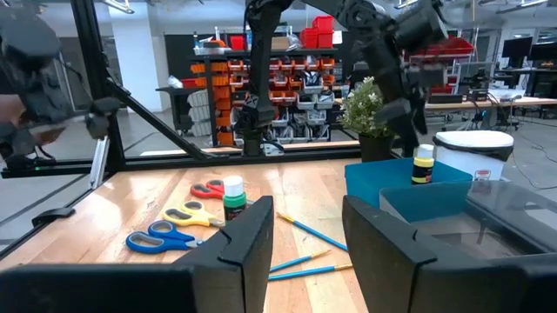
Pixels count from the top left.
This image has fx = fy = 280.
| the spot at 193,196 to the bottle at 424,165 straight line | 0.45 metres. |
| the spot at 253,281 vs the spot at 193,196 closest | The spot at 253,281. |
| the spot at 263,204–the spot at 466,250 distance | 0.40 metres. |
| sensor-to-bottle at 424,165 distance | 0.51 metres. |
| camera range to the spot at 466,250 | 0.38 metres. |
